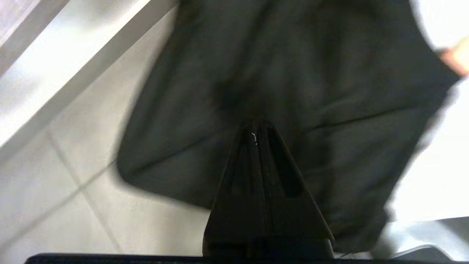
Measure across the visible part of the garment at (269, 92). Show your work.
True size ≈ 29.1 cm
Edges: (158, 57), (419, 140)
Apparent size = √((419 - 158)² + (140 - 57)²) = 274 px
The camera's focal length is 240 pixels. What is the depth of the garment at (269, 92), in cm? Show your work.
Depth = focal length × true size / apparent size = 240 × 29.1 / 274 = 25.5 cm
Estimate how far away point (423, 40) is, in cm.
21.4
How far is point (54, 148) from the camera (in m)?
0.816
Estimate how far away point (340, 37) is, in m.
0.241
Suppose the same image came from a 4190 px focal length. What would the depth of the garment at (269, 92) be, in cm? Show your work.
Depth = focal length × true size / apparent size = 4190 × 29.1 / 274 = 445.0 cm
